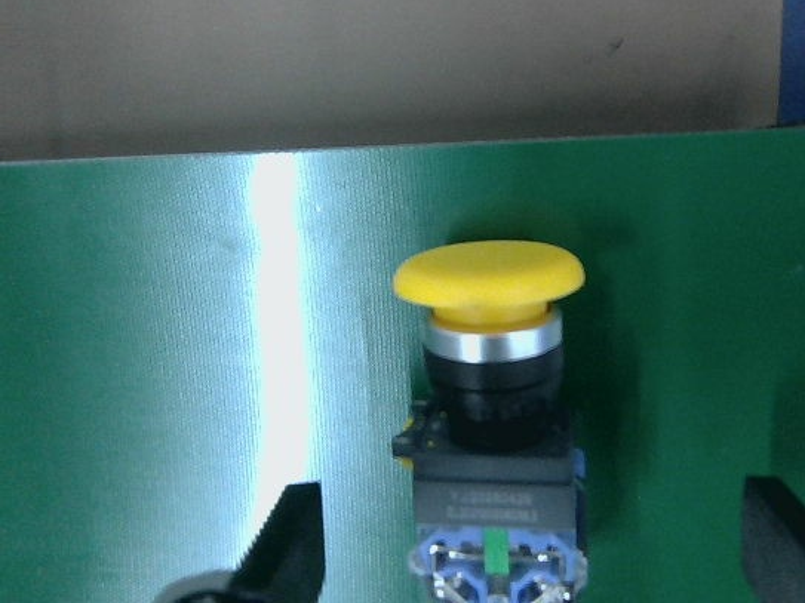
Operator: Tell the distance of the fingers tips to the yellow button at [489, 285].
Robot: 5.6 cm in a straight line.
